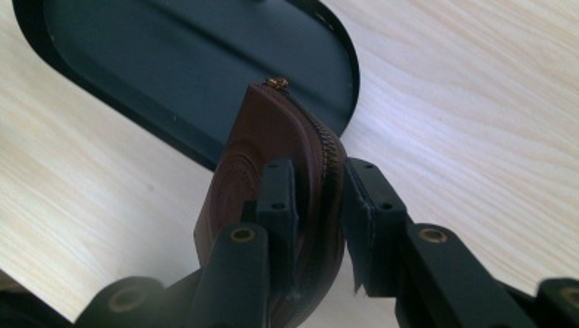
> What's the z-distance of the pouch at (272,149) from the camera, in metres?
About 0.111 m from the camera.
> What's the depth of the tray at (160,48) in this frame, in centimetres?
It's roughly 27.3 cm from the lens.
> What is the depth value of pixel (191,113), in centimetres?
27.4 cm or so.
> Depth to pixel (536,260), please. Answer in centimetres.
Maybe 26.0 cm.
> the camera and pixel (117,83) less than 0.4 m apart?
yes
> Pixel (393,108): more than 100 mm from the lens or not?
yes
